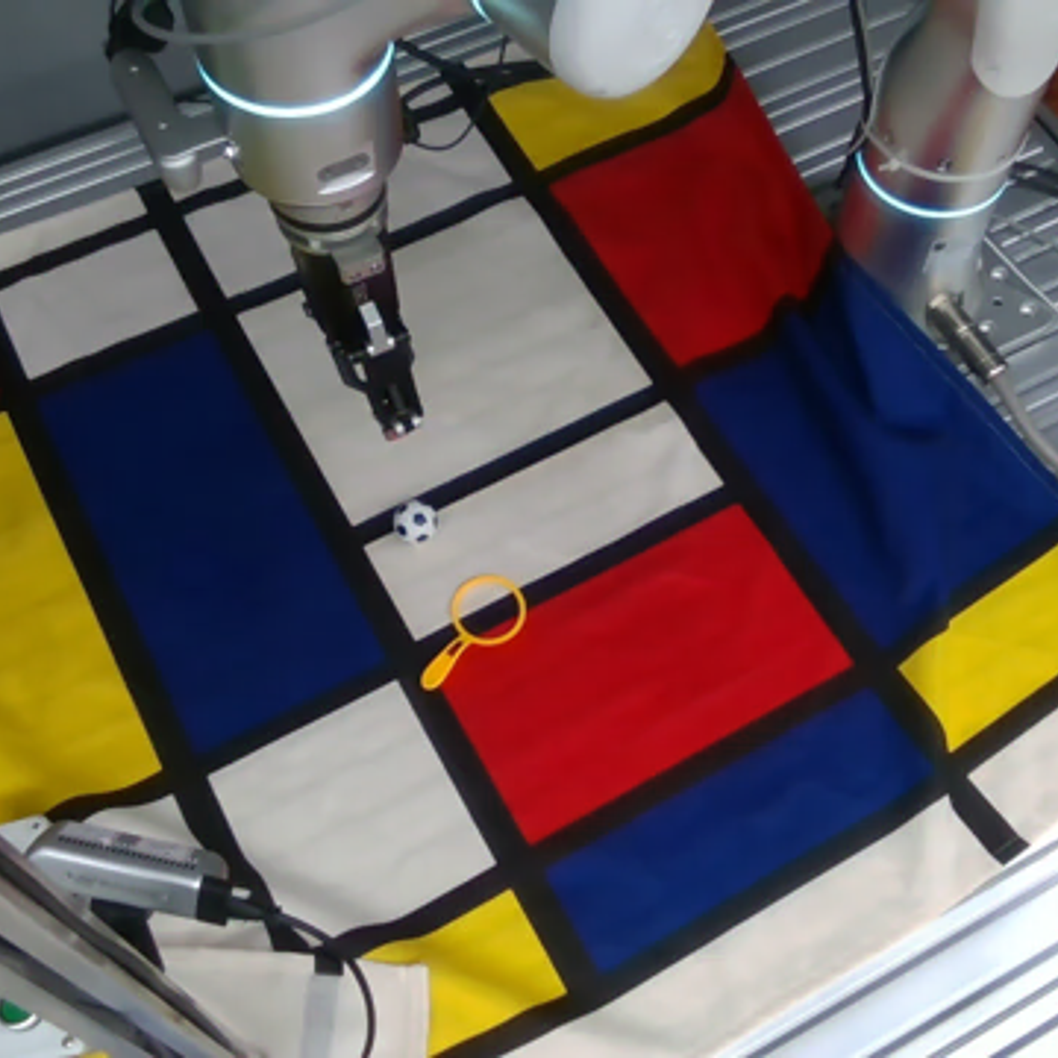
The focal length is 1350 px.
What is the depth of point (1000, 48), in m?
0.915
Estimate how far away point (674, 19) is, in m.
0.639
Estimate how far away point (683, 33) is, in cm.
65.4
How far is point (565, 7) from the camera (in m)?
0.612
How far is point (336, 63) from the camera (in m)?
0.661
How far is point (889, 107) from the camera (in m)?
1.028
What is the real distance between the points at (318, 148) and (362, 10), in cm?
8.2
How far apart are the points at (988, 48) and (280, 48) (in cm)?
51.1
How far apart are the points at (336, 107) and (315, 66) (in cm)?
3.4
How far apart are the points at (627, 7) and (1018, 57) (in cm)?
43.0
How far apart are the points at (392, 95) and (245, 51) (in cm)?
10.0
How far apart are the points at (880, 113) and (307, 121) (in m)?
0.526
